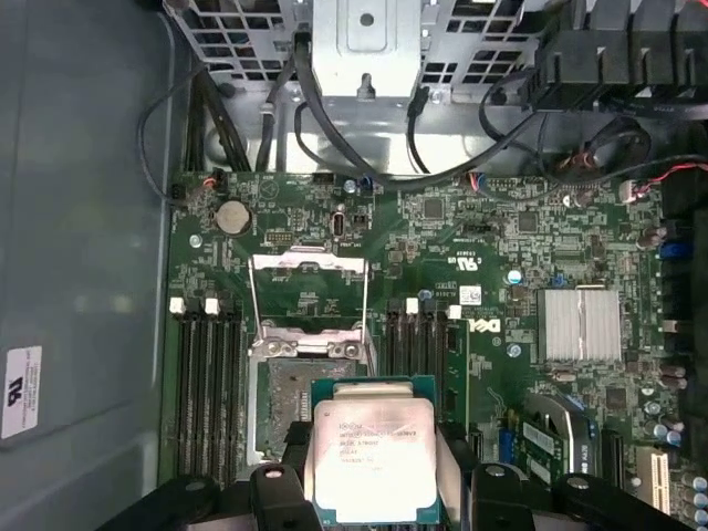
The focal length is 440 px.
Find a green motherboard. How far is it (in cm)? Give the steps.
Position in the image: (460, 262)
Endpoints: (166, 329), (659, 329)
Span in the image = 659 - 166 = 493 px
True span: about 29.8 cm
Distance from the camera = focal length * true span / span in the image = 440 * 29.8 / 493 = 26.6 cm
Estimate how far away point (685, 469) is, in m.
0.254
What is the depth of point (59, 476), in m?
0.176
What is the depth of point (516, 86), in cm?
28.6
